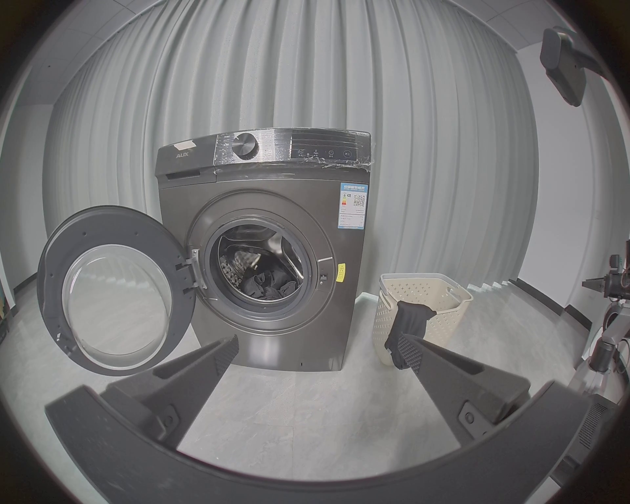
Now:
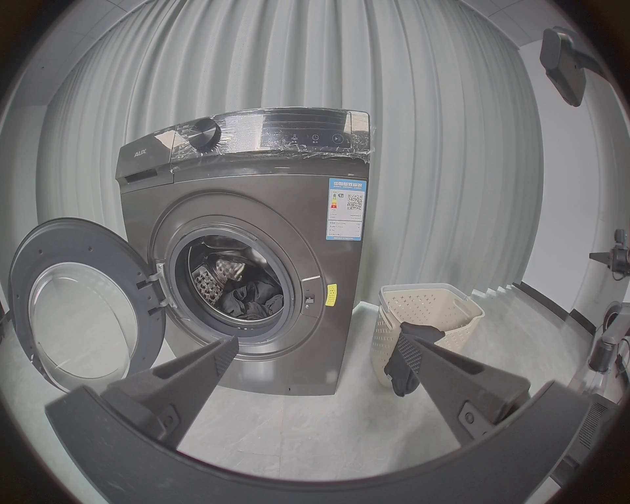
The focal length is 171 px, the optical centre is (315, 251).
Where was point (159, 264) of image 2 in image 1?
[195, 250]
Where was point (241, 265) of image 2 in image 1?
[257, 256]
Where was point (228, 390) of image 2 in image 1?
[244, 369]
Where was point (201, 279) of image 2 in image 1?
[222, 267]
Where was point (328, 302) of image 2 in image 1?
[338, 279]
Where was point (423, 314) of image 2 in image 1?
[419, 301]
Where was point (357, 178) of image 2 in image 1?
[361, 183]
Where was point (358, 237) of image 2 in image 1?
[362, 228]
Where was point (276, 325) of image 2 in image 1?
[292, 303]
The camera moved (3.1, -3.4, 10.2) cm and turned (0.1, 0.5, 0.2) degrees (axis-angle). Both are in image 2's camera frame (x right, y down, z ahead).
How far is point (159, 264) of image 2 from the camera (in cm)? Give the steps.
Same point in image 1: (195, 250)
Lens distortion: too large to triangulate
Estimated depth ≈ 33.9 cm
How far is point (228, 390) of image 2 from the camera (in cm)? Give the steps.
Same point in image 1: (244, 369)
Lens distortion: too large to triangulate
Estimated depth ≈ 49.9 cm
